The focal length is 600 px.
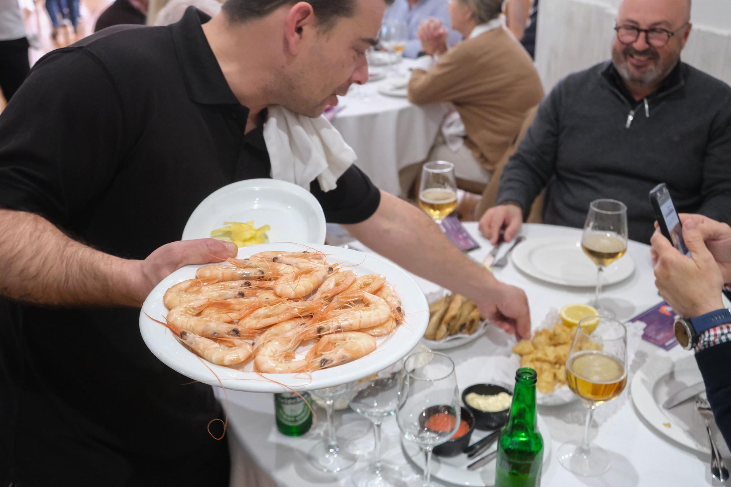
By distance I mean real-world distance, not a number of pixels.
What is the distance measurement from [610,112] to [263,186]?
183 centimetres

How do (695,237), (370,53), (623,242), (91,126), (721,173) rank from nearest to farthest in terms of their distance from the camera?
(91,126) < (695,237) < (623,242) < (721,173) < (370,53)

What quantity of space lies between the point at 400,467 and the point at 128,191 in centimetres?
80

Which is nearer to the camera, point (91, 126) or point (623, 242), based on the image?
point (91, 126)

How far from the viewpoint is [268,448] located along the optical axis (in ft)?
4.01

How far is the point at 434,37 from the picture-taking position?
4.23 m

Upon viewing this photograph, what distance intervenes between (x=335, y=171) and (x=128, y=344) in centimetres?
65

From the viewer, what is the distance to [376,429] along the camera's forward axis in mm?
1150

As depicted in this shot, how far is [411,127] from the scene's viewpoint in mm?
4062

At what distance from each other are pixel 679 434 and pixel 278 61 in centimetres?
116

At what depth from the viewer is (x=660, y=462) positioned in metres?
1.16

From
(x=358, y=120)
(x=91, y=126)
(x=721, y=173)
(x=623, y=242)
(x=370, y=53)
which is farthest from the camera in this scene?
(x=370, y=53)

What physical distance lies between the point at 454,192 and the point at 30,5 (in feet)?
13.1

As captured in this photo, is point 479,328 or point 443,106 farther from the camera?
point 443,106

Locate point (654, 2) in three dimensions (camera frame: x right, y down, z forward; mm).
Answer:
(1152, -962, 2400)

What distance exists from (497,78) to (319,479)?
3289 millimetres

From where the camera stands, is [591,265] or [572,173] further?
[572,173]

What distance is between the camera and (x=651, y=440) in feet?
3.99

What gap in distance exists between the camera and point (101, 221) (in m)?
1.29

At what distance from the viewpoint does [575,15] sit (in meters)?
4.99

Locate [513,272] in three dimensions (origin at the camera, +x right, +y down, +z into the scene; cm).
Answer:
(46, 9, 187)

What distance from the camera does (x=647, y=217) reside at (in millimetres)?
2525

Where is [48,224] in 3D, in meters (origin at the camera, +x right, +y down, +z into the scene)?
(-0.58, -0.03, 1.10)
